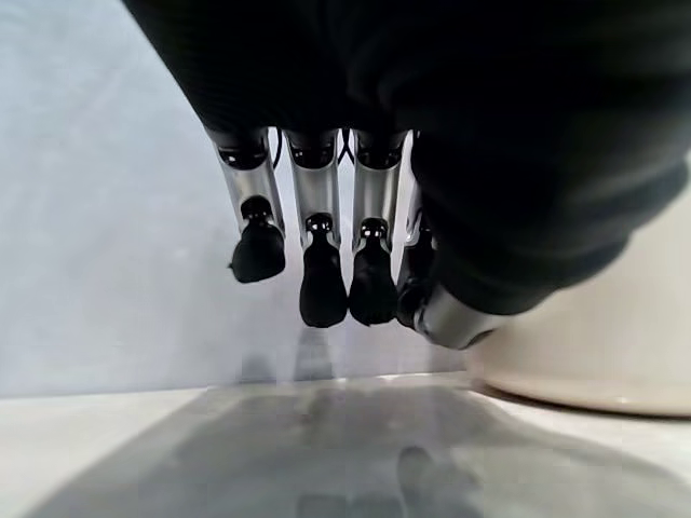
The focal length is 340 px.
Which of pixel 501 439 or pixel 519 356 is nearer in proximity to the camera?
pixel 501 439

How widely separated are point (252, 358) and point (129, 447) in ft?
0.179

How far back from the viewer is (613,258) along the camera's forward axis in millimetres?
74

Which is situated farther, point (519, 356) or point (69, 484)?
point (519, 356)

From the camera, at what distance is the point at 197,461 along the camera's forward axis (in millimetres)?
77

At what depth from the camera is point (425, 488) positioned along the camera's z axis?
0.070m

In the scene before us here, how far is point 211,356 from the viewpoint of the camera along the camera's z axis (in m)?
0.132

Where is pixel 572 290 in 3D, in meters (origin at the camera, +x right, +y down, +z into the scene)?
(0.091, 0.005, 0.141)

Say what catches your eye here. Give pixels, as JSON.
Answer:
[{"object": "cream rounded vessel", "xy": [605, 357]}]

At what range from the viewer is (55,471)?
0.073 meters

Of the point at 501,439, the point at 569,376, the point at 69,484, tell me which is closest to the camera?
the point at 69,484

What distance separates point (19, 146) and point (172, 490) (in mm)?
129

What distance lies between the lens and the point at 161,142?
128 millimetres

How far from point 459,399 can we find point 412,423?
3.0 cm

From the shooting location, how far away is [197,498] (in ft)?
0.212

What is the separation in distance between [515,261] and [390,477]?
5.3 cm

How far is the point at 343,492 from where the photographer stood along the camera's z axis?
0.225 feet

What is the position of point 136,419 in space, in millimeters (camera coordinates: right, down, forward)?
(-65, 42, 102)
